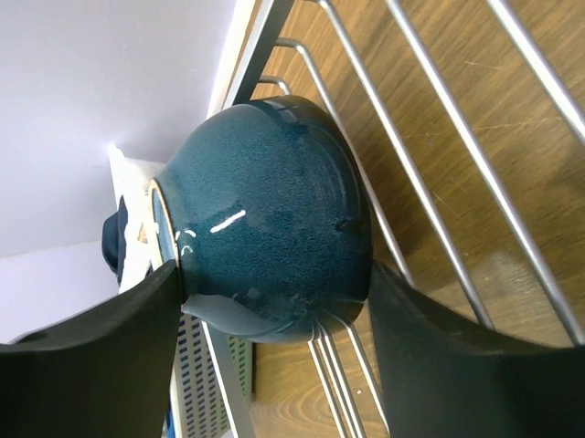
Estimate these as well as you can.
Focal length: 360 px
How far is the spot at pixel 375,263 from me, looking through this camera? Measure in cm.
13.5 cm

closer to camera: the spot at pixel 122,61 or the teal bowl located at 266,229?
the teal bowl located at 266,229

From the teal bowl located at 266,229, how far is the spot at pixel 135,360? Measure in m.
0.054 m

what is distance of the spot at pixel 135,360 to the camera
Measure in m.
0.091 m

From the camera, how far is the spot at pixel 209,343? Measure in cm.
20.1 cm

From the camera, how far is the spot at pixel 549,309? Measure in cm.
13.3 cm

